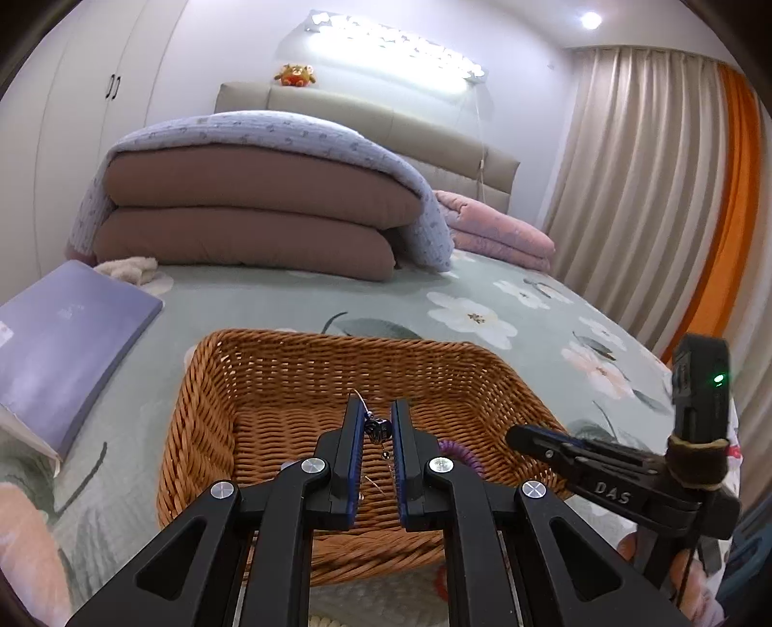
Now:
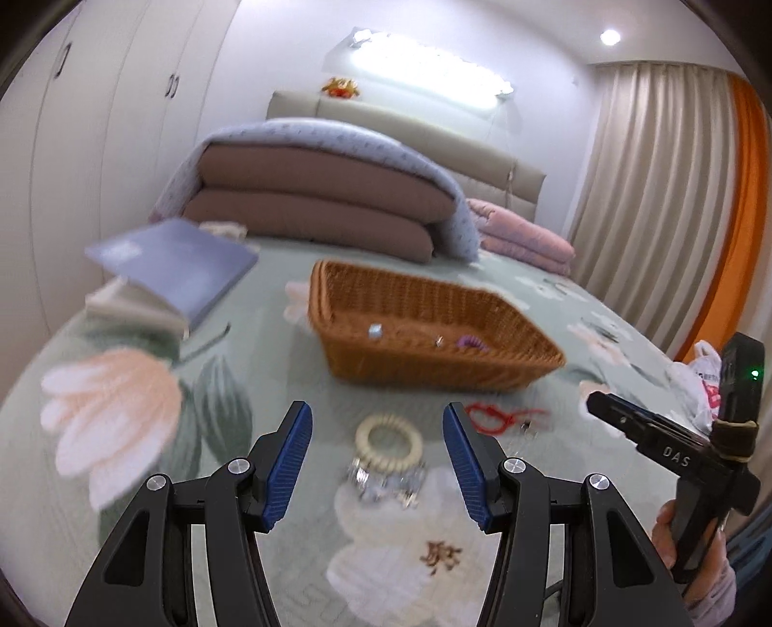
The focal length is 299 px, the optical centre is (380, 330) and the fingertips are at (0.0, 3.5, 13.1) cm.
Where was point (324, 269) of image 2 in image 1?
[210, 357]
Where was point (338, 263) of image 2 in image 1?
[240, 335]
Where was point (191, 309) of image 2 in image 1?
[58, 428]
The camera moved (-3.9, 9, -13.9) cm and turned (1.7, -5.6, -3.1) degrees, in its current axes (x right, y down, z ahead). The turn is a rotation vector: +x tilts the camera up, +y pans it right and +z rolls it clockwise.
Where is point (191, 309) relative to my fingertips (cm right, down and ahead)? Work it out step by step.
In image 1: (58, 428)
Lens distortion: too large to triangulate
Estimated depth ≈ 27.7 cm
Right of the camera ≈ -20.4 cm
Down from the camera ≈ -2.3 cm
From the fingertips = (right, down, depth) - fingertips = (-20.4, -2.3, 27.7) - (0.0, 3.5, 13.1) = (-20.4, -5.8, 14.6) cm
Would closing now pinch that exact spot? no
